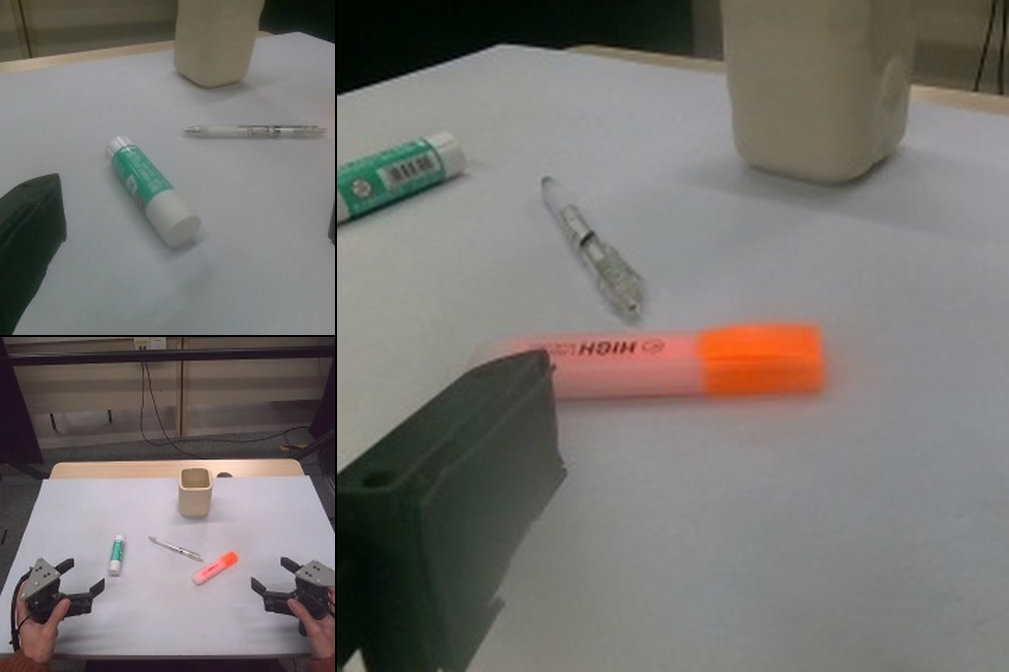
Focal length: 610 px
Subtracting the depth of the spot at pixel [590, 228] from that of the spot at pixel [340, 194] gives 47 mm.
From the viewpoint of this photo, the highlighter at [668, 362] is 201 mm away.
Along the camera's viewing axis, the spot at pixel [551, 301] is 264 mm out.
Straight-line distance, the highlighter at [668, 362] to the spot at pixel [590, 228]: 116 mm.
The z-distance from the camera to the spot at pixel [568, 244] is 302 mm.
The distance between the camera and the spot at pixel [789, 340] comes out to 200 mm.
